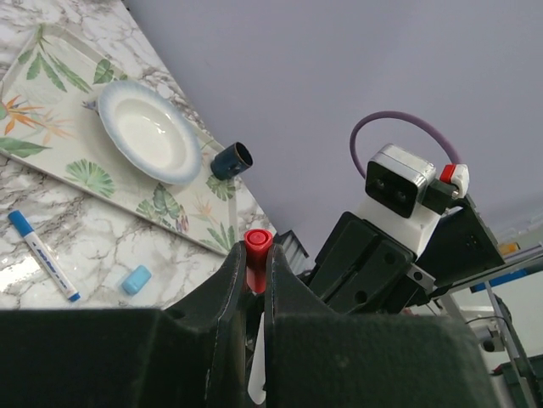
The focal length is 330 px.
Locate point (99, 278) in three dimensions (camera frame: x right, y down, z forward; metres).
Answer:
(-0.226, 0.091, 0.428)

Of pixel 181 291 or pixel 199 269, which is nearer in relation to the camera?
pixel 181 291

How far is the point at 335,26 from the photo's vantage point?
2.420 feet

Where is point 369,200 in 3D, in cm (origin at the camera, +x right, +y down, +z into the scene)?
(7.3, -0.6, 25.5)

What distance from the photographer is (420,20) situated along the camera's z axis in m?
0.690

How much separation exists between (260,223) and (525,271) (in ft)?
10.663

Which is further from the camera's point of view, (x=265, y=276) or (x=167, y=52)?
(x=167, y=52)

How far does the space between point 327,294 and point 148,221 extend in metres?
0.398

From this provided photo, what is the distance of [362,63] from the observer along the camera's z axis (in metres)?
0.747

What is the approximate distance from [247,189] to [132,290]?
46.0cm

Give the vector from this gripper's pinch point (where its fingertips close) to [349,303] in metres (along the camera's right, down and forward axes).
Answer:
(0.057, 0.044, 0.072)

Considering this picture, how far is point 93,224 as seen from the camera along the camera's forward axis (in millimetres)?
457

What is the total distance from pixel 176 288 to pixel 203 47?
61.9 centimetres

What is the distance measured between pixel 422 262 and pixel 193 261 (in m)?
0.400

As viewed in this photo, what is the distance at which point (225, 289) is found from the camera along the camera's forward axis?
0.297 ft

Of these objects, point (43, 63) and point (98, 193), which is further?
point (43, 63)

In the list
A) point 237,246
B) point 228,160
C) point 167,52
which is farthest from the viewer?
point 167,52

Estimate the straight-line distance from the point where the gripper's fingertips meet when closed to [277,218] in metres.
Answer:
0.782

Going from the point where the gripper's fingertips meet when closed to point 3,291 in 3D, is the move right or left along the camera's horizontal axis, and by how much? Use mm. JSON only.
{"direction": "left", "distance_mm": 272}

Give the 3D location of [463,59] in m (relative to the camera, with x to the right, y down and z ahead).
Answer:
(0.401, -0.312, 0.694)

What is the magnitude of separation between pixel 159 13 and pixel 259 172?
47.8 centimetres

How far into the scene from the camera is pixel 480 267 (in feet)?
0.897

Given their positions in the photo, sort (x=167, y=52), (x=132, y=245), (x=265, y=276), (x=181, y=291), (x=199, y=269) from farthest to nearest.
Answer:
(x=167, y=52)
(x=199, y=269)
(x=181, y=291)
(x=132, y=245)
(x=265, y=276)

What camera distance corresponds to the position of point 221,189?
2.459 ft

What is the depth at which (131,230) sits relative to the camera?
50.5 cm

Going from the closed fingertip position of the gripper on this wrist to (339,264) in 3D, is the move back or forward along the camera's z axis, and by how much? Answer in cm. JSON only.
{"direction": "forward", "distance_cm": 8.6}

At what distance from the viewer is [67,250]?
1.349 ft
